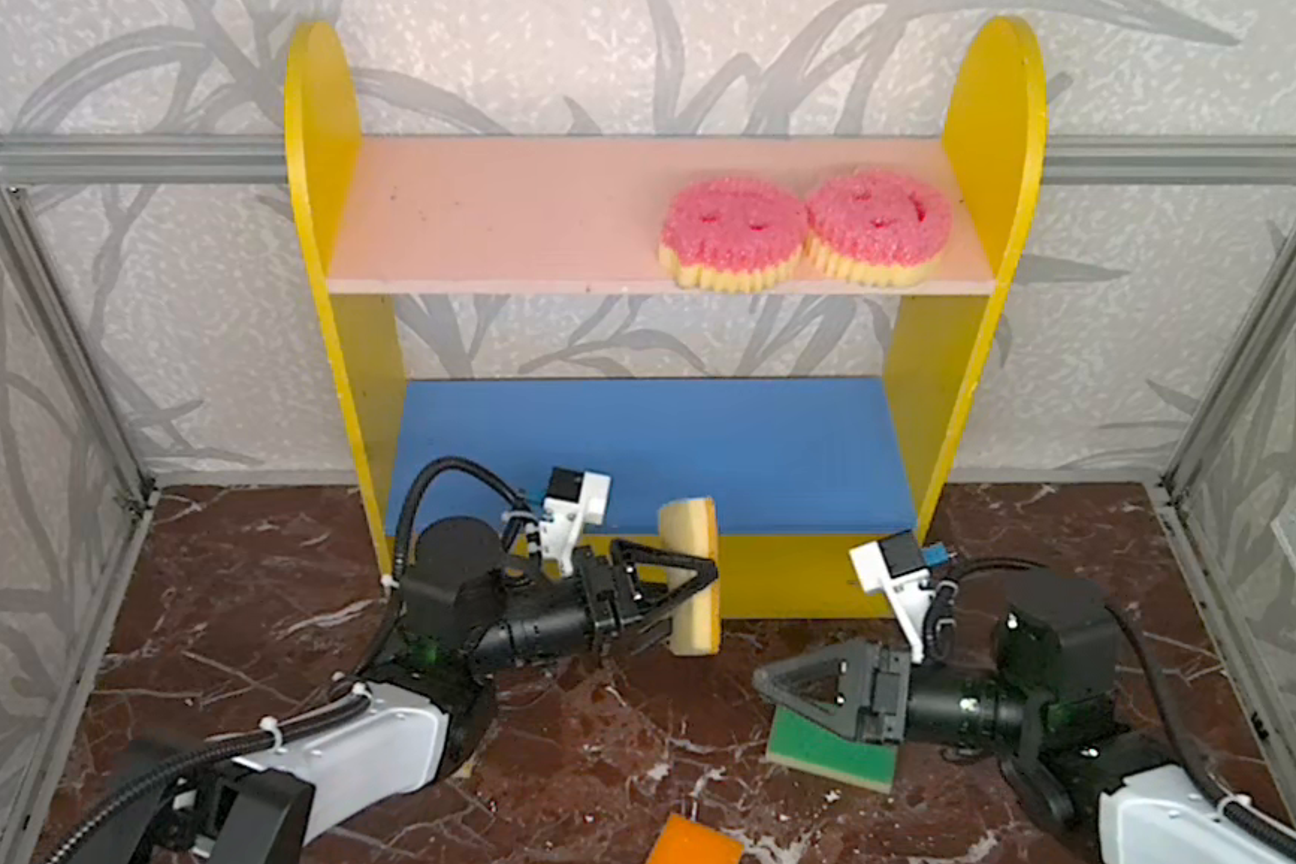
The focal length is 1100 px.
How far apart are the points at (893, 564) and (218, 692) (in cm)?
65.8
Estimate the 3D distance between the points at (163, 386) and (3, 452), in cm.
19.2
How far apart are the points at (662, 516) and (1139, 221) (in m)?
0.580
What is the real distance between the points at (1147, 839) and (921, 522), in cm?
44.7
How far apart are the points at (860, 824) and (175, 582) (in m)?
0.730
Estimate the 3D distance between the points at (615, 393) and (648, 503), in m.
0.332
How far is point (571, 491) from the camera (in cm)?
82.5
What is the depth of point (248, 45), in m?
0.908
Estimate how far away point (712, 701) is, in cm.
105.9
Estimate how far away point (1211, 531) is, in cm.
124.4
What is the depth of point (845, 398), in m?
1.136
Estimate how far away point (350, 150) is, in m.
0.928
